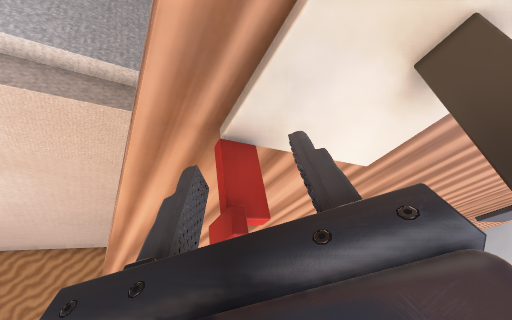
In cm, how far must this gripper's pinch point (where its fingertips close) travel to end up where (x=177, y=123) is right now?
7.5

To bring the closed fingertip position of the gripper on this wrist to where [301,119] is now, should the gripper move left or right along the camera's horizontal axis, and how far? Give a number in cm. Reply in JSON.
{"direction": "right", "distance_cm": 4.3}

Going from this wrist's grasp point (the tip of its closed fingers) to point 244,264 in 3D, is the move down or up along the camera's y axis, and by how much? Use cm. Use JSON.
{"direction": "down", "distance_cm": 2.4}

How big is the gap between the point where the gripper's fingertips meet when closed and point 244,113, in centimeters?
4.4

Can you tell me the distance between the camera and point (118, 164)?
593 millimetres

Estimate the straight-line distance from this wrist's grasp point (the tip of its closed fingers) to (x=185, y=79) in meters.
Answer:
0.068

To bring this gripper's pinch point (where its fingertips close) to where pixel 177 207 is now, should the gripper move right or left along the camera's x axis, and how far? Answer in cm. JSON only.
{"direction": "left", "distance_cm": 3.2}

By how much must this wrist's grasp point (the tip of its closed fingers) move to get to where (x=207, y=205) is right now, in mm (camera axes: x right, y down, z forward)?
(-62, 62, 186)

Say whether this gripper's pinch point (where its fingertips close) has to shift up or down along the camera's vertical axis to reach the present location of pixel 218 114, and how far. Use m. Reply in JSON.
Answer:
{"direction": "up", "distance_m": 0.038}

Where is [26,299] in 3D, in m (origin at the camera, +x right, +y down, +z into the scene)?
(-0.840, 0.511, 0.891)

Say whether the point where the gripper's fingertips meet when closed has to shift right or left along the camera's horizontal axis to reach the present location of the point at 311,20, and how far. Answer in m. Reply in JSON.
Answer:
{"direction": "right", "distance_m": 0.035}

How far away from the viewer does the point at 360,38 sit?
0.143m

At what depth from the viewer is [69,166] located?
1.864 feet

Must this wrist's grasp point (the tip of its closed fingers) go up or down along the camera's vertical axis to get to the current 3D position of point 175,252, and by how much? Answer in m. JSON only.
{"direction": "down", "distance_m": 0.035}

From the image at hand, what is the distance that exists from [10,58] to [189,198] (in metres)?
0.499

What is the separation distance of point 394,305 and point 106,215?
95.7 cm

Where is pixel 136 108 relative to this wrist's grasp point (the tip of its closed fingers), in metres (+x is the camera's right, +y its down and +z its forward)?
(-0.080, -0.039, 0.019)

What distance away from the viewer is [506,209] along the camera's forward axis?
0.717 m

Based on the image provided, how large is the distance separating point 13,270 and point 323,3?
4.359 feet

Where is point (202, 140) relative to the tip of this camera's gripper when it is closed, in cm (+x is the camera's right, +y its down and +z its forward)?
(-4.2, -1.9, 6.2)
